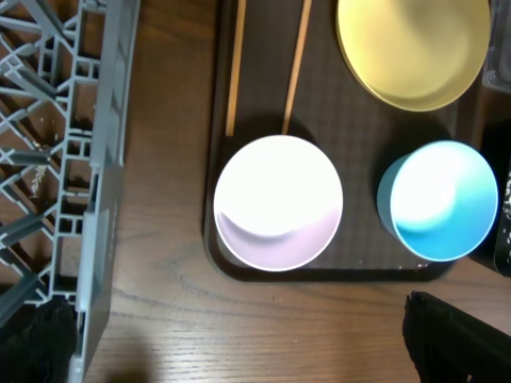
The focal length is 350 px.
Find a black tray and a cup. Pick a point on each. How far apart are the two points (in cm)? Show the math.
Black tray: pixel (364, 132), depth ≈ 37.0 cm
Cup: pixel (438, 189), depth ≈ 38.5 cm
Offset in the image plane ≈ 10.8 cm
Depth offset = 38.5 − 37.0 = 1.5 cm
Straight-line distance = √(offset in the image plane² + depth offset²) = √(10.8² + 1.5²) = 10.9 cm
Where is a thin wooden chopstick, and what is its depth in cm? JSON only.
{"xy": [298, 51], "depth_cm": 34.4}
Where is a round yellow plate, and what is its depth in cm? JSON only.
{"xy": [414, 42], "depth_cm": 37.5}
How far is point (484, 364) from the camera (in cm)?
6.6
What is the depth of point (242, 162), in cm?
31.6
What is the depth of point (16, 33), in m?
0.282
